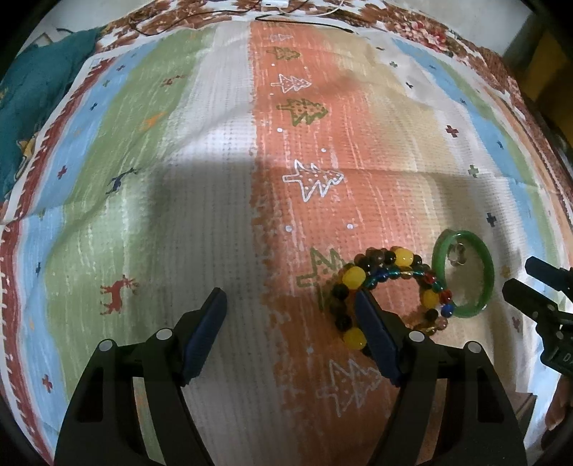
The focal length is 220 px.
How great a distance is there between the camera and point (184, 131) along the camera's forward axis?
150 mm

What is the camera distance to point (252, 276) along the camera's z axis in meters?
0.12

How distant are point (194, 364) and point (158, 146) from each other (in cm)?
15.7

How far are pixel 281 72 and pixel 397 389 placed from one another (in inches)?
12.13

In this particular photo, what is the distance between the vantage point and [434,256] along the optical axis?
140 millimetres

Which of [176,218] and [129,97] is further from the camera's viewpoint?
[129,97]

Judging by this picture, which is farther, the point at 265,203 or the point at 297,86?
the point at 297,86

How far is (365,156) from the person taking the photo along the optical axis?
163 mm

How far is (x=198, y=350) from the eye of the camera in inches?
2.89

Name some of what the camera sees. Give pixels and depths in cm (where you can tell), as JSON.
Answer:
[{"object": "teal cloth", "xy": [32, 93]}, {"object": "multicoloured bead bracelet", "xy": [390, 290]}, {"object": "green bangle", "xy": [465, 272]}, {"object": "striped cloth", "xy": [222, 186], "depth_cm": 13.9}, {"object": "small silver ring", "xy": [456, 252]}]

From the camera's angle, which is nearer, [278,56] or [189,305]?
[189,305]

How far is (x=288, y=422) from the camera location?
9.2 centimetres

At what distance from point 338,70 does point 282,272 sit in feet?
0.83

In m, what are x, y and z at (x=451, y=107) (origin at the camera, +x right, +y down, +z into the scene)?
(0.236, -0.189, 0.216)

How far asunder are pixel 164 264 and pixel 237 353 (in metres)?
0.07

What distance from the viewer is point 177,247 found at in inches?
4.83

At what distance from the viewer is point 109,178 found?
134 mm

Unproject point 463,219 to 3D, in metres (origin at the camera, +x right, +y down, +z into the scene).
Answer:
(0.159, -0.015, 0.155)
